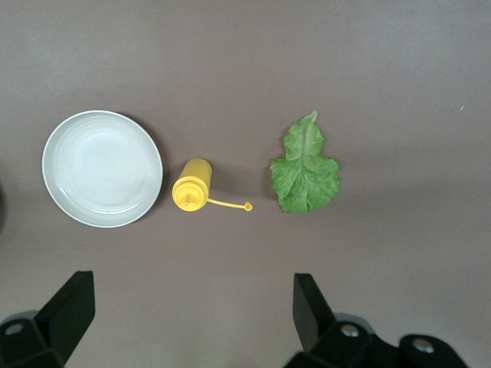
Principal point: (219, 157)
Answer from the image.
from the fingertips to the lettuce leaf, what's the x, y, z offset in mm? axes are x right, y down, z forward. -> (156, -22, 405)
If the gripper's fingertips are the origin and the axes are the camera's (x right, y down, z forward), what are the yellow squeeze bottle's coordinates in mm? -> (-25, -18, 267)
